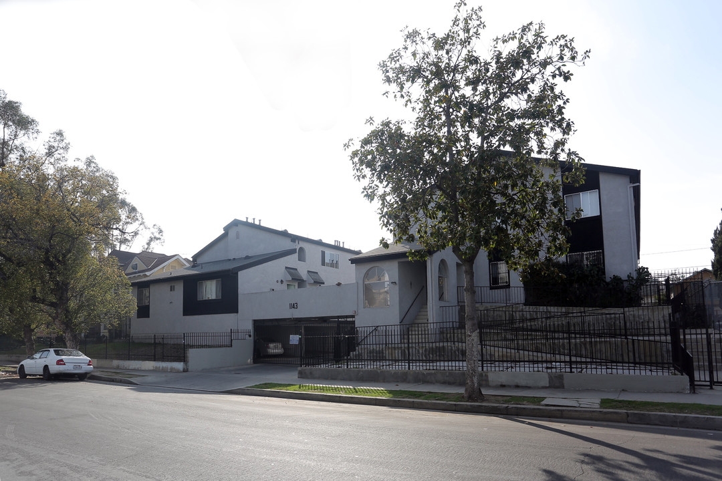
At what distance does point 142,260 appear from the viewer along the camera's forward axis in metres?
49.8

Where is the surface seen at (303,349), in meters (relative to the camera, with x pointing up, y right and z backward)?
(-4.34, -2.27, -20.84)

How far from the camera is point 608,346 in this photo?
1881cm

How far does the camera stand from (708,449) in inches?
298

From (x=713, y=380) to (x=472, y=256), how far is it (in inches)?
274

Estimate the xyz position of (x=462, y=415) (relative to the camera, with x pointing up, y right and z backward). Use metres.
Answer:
(-3.92, 2.27, -11.78)

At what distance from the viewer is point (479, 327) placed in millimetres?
16875

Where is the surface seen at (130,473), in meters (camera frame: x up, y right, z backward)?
(-2.87, -2.83, -6.45)

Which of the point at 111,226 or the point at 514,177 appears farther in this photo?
the point at 111,226

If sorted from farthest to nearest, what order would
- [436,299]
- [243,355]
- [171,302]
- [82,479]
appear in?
[171,302], [243,355], [436,299], [82,479]

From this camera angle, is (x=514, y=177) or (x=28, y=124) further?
(x=28, y=124)

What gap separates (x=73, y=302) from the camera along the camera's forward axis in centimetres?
2841

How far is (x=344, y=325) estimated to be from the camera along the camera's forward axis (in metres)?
27.6

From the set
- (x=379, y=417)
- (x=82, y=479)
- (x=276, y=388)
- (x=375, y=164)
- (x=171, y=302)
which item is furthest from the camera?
(x=171, y=302)

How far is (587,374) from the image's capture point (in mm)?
13664

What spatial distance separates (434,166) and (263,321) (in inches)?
800

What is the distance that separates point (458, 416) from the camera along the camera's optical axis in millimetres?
11484

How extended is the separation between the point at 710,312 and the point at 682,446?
13.5 metres

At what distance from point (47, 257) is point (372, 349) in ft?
58.5

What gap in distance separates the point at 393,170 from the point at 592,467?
8351 mm

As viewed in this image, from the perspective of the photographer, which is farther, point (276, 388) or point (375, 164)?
point (276, 388)

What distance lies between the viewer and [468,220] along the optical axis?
12812 mm

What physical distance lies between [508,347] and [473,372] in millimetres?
6633
